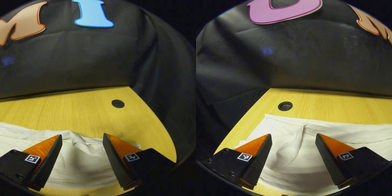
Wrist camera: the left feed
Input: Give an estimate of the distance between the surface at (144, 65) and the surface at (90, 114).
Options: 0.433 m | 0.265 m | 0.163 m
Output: 0.433 m
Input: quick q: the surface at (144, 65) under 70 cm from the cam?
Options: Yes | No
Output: Yes
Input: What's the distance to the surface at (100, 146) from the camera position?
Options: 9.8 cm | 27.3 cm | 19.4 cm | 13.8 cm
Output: 19.4 cm
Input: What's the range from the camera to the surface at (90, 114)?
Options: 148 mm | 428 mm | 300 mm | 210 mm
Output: 300 mm
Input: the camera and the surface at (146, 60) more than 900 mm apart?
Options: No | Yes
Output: No
